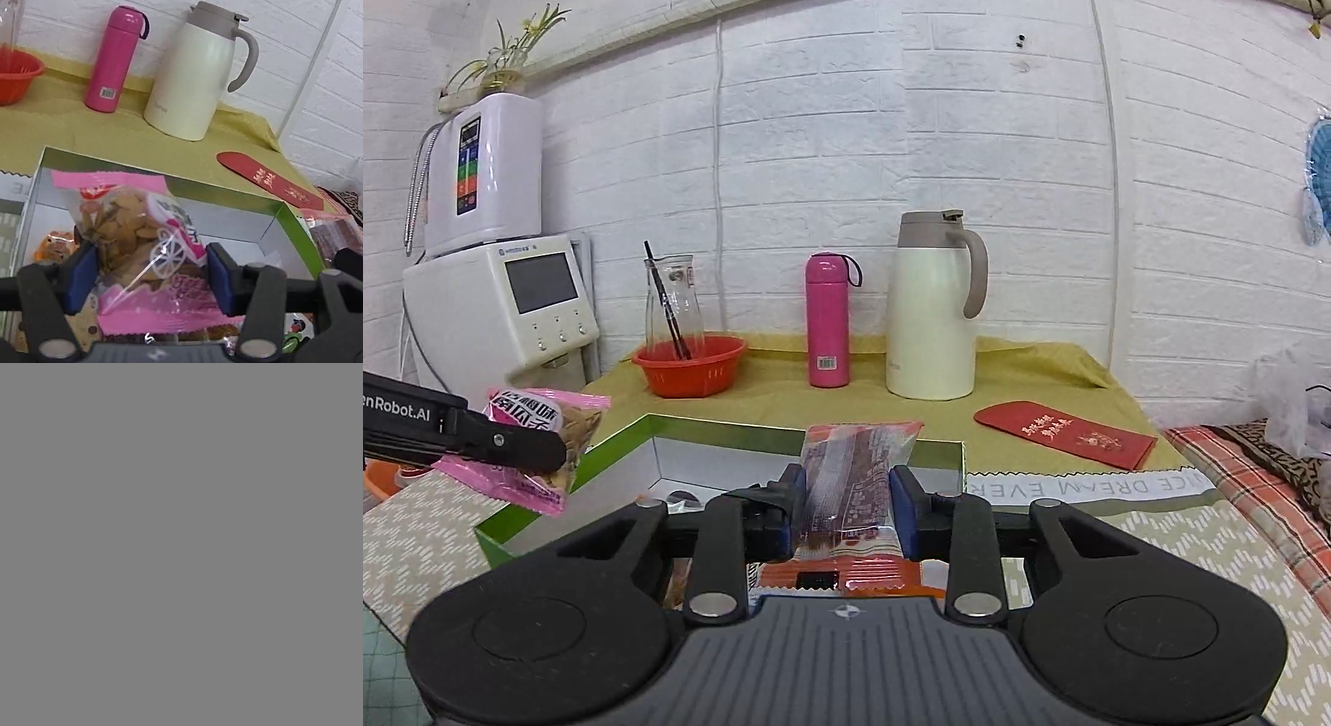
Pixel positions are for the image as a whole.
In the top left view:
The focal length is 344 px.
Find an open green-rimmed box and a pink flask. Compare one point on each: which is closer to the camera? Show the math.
Open green-rimmed box: pixel (291, 223), depth ~ 36.9 cm
Pink flask: pixel (114, 61), depth ~ 59.7 cm
Comparison: 36.9 < 59.7
Closer: open green-rimmed box
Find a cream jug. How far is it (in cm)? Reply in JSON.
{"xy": [199, 76], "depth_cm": 60.9}
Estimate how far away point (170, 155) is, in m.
0.576
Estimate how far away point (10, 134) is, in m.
0.441
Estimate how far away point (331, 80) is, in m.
0.809
